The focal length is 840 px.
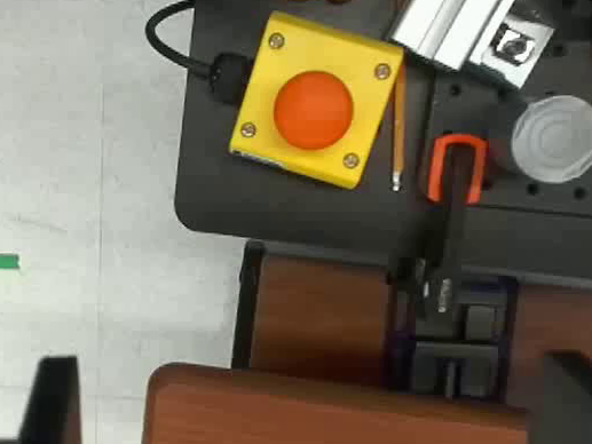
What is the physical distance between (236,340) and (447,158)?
31.13 inches

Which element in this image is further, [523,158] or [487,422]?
[487,422]

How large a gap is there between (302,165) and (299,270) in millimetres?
734

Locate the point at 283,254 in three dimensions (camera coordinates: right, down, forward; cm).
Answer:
(-2.0, 4.7, 121.3)

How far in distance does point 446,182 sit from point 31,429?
408 millimetres

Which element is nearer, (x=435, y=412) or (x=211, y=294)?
(x=435, y=412)

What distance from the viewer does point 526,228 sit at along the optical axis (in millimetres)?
520

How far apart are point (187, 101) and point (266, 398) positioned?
0.188 metres

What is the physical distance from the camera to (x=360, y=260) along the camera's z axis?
1220 millimetres

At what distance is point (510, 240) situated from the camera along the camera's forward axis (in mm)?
521

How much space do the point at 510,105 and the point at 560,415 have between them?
357 mm

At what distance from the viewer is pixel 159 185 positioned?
1258 millimetres

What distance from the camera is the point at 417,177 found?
519 millimetres

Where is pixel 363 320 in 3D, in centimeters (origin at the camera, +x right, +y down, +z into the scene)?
(9.3, 14.2, 121.5)

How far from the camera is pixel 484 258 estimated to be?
1.720ft

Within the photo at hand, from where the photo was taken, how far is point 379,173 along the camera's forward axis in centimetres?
52.0

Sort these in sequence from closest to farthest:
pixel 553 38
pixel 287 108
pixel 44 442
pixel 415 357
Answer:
pixel 44 442, pixel 287 108, pixel 553 38, pixel 415 357

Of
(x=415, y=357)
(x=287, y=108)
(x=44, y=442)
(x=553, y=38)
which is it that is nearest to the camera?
(x=44, y=442)

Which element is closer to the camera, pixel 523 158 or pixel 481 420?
pixel 523 158

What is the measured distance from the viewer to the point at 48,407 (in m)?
0.127

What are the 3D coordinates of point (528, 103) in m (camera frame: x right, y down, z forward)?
(0.118, -0.060, 0.468)

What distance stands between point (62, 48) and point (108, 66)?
0.074 meters

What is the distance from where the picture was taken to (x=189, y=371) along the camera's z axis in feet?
1.676
